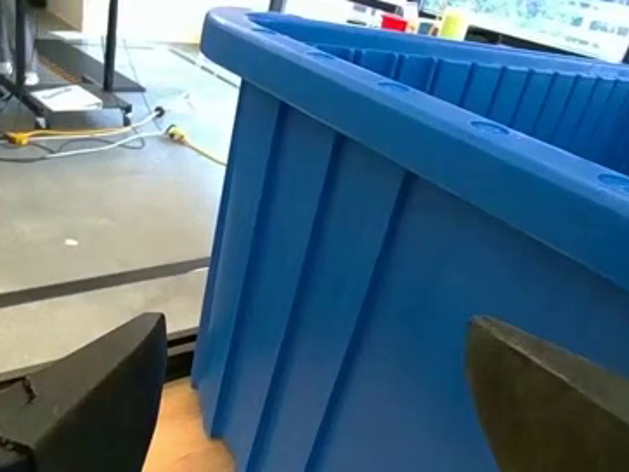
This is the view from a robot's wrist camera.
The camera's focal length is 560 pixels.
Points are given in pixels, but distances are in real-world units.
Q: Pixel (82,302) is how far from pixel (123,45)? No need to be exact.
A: The distance from pixel (123,45) to pixel (82,302) is 3.7 metres.
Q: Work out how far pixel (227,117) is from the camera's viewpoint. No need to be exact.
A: The camera sees pixel (227,117) at a depth of 3.8 metres.
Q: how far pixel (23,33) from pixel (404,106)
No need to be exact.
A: The segment joining pixel (23,33) and pixel (404,106) has a length of 3.1 metres.
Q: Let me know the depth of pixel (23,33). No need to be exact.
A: In this image, the depth of pixel (23,33) is roughly 2.7 metres.
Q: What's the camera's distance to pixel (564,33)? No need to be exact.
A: From where the picture was taken, pixel (564,33) is about 3.3 metres away.
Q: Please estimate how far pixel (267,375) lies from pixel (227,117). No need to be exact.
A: Straight-line distance, pixel (267,375) to pixel (227,117): 3.7 metres.
